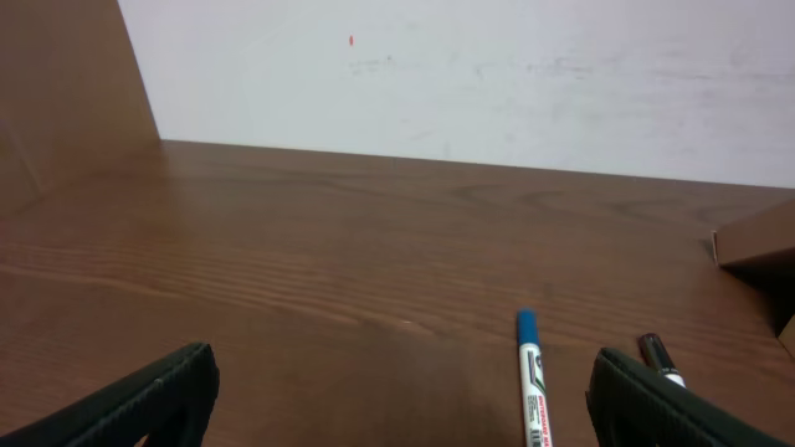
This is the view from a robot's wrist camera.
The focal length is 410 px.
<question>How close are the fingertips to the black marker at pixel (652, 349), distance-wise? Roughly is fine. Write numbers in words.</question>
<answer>Twenty-eight centimetres.</answer>
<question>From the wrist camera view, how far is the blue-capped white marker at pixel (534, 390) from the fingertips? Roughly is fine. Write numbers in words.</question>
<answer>Twenty centimetres.</answer>
